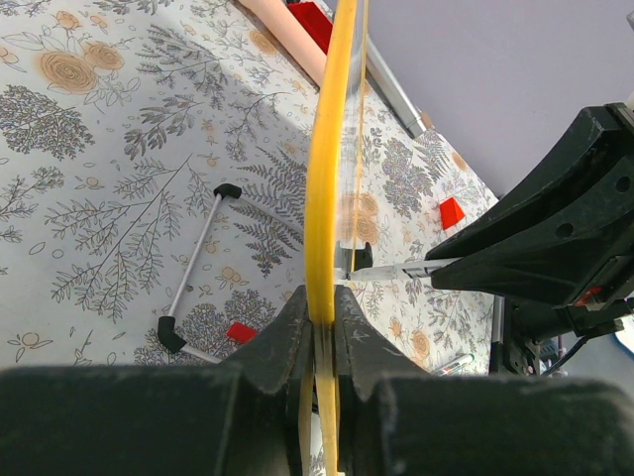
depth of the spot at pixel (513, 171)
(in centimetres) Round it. 81 centimetres from the camera.
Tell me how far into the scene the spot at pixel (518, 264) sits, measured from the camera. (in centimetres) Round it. Close to 23 centimetres.
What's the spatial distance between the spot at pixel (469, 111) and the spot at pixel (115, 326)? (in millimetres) It comes to 699 millimetres.
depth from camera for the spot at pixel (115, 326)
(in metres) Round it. Estimated at 0.27 metres.
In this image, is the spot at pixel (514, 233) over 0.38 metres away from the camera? nope
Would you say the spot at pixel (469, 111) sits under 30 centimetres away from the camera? nope
